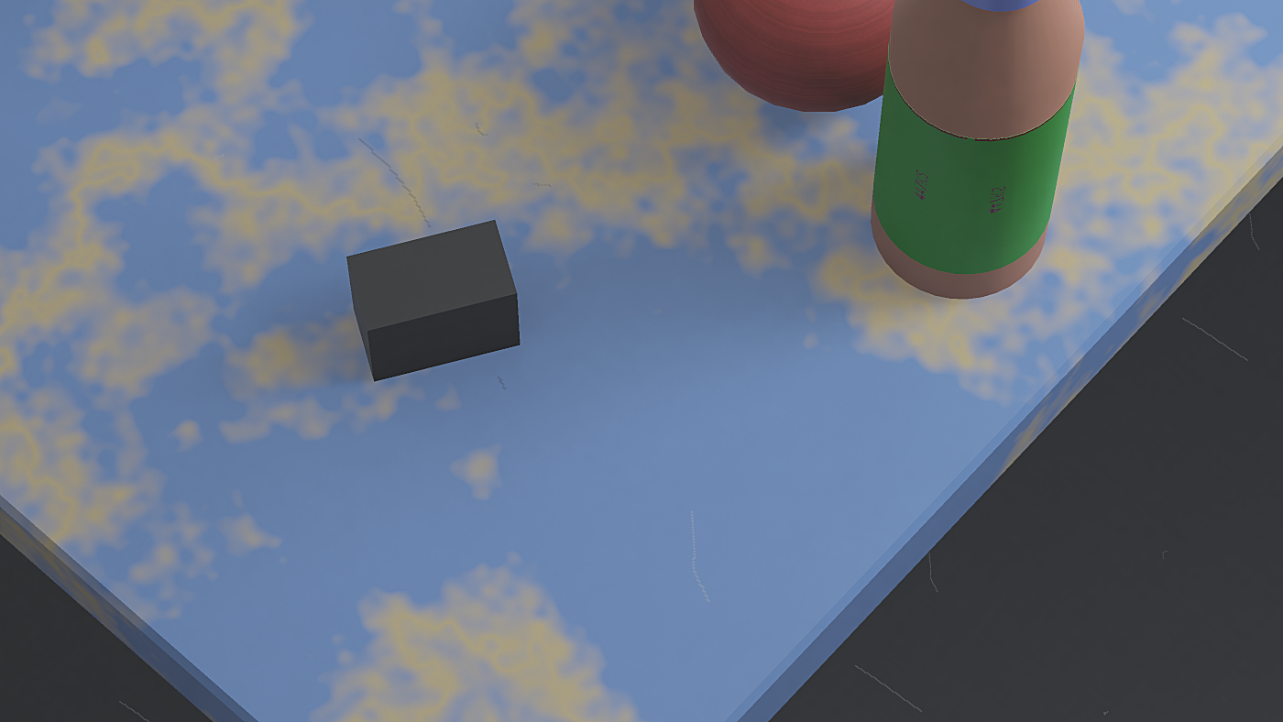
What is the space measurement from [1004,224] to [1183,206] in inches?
2.78

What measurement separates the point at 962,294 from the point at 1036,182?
5.5 cm

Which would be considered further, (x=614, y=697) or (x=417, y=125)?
(x=417, y=125)

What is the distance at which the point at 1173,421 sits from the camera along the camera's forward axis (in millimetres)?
2139

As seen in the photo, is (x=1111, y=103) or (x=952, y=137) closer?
(x=952, y=137)

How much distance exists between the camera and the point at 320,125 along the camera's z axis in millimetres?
1149

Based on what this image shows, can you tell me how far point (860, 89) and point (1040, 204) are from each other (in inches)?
2.33

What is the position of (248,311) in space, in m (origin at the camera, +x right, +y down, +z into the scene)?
(-0.103, -0.013, 1.126)

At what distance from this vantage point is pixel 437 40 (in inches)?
45.68

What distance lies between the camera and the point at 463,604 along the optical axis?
109.0 cm

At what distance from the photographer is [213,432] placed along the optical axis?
111.1 centimetres

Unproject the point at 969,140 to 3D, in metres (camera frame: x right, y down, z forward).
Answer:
(0.080, -0.054, 1.048)

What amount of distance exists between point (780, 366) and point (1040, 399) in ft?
0.225

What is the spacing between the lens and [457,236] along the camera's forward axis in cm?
110.0

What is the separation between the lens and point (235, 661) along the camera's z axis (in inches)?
42.66

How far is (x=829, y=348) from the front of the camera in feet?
3.678

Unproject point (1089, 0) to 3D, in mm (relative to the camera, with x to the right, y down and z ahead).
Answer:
(122, -98, 1166)

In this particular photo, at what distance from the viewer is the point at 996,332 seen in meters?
1.123

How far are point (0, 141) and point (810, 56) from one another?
0.220 m

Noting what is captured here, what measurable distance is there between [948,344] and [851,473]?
0.045m
